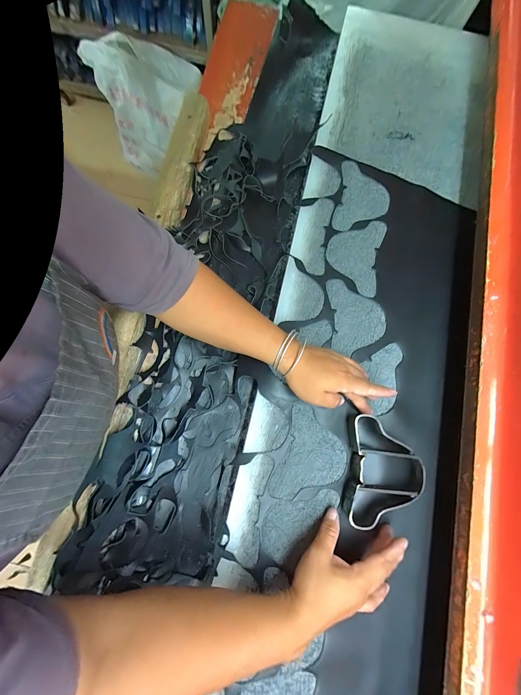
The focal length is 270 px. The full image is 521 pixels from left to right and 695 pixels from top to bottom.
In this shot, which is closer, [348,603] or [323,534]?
[348,603]

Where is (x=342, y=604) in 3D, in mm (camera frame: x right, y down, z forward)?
(90, 284, 291)

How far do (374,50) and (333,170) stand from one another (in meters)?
0.22

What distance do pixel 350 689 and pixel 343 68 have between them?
963 millimetres

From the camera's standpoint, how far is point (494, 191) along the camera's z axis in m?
0.40

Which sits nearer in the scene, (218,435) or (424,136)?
(218,435)

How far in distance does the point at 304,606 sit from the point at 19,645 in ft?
0.82

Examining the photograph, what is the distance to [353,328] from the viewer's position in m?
0.42

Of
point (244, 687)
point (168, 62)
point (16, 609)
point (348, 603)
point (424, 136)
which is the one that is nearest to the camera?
point (16, 609)

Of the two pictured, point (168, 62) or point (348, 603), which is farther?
point (168, 62)

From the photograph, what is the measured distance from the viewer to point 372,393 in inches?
13.94

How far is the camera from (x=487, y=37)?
19.82 inches

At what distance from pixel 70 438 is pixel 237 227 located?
39.6 centimetres

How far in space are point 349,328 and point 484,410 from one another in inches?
7.72

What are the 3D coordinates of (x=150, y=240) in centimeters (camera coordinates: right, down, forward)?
(-12.1, -11.8, 29.0)

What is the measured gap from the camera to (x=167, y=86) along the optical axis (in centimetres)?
106.6

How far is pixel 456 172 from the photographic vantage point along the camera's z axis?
0.48 m

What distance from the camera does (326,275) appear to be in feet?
1.44

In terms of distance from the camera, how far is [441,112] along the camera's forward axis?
1.664 ft

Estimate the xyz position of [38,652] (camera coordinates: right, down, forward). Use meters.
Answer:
(-0.162, 0.221, 0.186)

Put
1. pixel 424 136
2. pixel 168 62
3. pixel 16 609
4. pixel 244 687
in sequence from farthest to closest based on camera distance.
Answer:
pixel 168 62
pixel 424 136
pixel 244 687
pixel 16 609

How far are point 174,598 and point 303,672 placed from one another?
0.21 m

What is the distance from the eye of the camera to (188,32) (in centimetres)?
106.2
